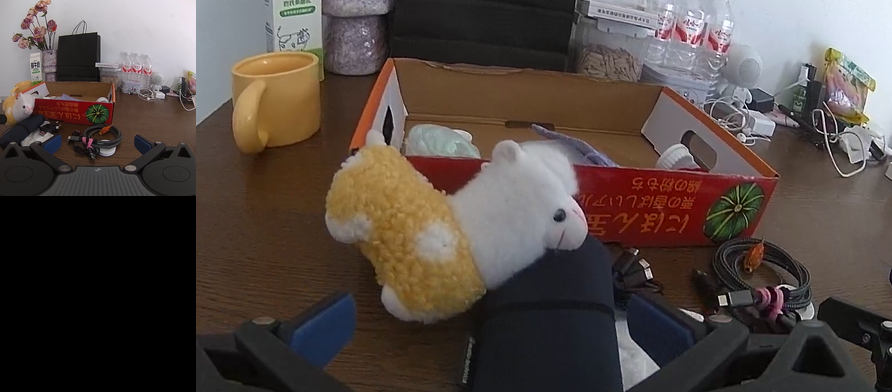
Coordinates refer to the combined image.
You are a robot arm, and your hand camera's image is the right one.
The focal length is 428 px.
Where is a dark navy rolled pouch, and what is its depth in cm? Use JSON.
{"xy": [546, 323], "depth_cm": 19.5}
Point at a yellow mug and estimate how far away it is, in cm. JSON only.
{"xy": [278, 103], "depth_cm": 36.5}
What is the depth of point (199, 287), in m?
0.222
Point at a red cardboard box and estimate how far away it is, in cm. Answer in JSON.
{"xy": [643, 202], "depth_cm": 28.6}
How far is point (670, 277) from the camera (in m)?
0.287
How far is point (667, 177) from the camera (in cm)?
27.7
